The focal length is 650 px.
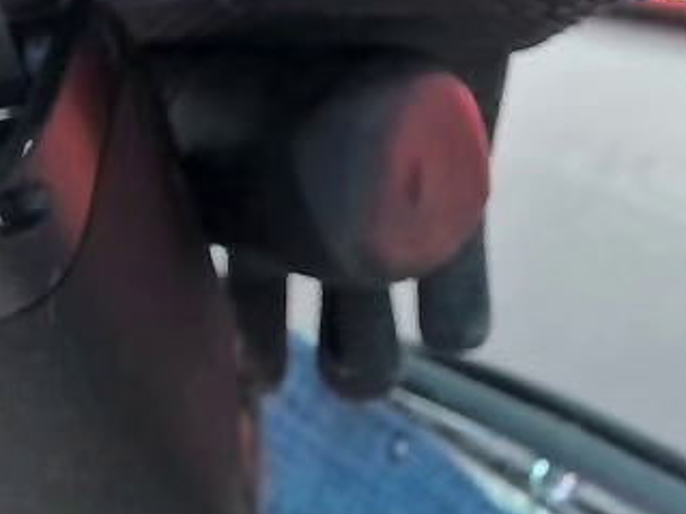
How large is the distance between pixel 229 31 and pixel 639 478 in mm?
266

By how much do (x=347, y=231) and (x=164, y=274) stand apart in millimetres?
24

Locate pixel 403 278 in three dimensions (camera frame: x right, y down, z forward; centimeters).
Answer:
(0.7, 0.3, 8.6)

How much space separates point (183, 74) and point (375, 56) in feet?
0.09

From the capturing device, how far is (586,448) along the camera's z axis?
270mm

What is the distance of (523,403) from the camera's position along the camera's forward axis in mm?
262

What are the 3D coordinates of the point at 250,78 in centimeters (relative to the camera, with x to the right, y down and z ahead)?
(-1.2, -2.2, 8.0)

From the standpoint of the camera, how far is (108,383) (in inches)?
2.45

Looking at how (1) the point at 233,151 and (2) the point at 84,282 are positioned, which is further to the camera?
(1) the point at 233,151

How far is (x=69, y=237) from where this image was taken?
0.179 ft

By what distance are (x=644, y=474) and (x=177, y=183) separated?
0.875ft

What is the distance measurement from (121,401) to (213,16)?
44 millimetres

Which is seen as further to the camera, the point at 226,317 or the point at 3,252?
the point at 226,317

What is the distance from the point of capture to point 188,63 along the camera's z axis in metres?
0.09

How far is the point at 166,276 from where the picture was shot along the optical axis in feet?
0.22

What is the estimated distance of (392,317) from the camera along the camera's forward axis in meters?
0.12

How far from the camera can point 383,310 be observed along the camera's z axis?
119 mm

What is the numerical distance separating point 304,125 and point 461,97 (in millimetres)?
21

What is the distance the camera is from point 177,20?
7.3cm

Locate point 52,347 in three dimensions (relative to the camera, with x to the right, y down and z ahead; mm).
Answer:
(-27, 8, 58)
